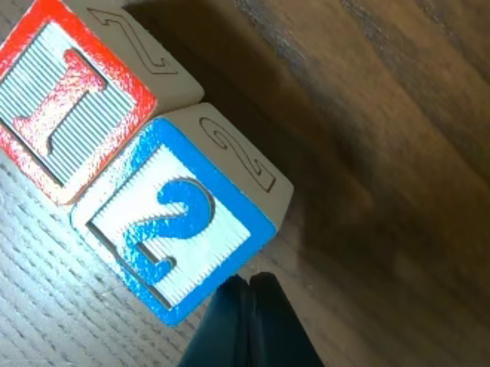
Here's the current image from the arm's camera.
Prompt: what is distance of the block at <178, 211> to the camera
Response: I'd say 3.3 in.

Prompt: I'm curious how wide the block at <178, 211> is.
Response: I'd say 1.4 in.

